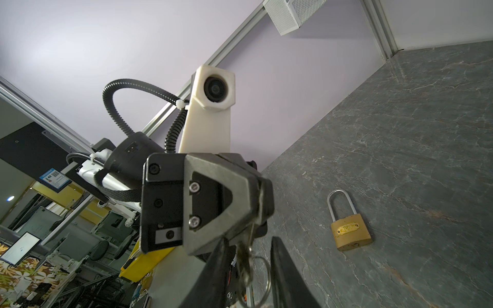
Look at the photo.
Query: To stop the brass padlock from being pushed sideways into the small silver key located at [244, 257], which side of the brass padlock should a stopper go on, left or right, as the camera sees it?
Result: left
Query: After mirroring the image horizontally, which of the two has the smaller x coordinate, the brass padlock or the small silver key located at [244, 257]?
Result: the brass padlock
